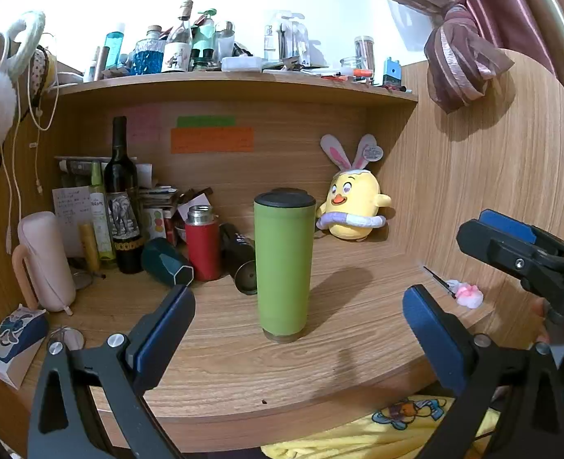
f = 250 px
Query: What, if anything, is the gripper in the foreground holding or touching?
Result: Nothing
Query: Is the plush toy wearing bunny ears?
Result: Yes, the plush toy is wearing bunny ears.
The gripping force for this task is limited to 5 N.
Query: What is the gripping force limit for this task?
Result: The gripping force limit is 5 N.
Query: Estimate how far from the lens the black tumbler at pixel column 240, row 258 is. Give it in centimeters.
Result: 39.8
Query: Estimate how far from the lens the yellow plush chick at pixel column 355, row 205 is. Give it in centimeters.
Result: 56.3
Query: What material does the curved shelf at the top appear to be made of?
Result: Wood
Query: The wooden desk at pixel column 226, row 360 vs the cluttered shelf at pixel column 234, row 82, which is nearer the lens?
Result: wooden desk
